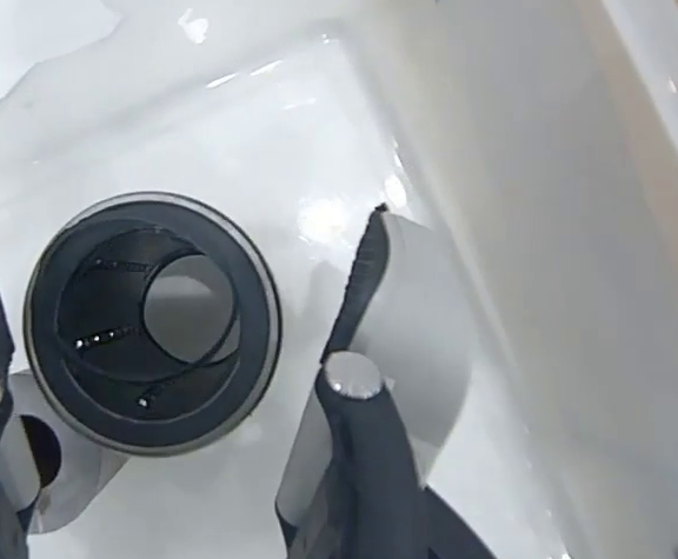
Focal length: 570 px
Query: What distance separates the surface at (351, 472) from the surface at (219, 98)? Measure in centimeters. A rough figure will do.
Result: approximately 13 centimeters
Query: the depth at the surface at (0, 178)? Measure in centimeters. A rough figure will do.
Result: approximately 16 centimeters
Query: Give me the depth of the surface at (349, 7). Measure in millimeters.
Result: approximately 171 millimeters
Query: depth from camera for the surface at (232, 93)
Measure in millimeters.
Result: approximately 174 millimeters
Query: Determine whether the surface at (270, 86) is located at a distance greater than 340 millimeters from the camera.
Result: no
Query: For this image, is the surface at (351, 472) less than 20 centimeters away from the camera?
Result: yes
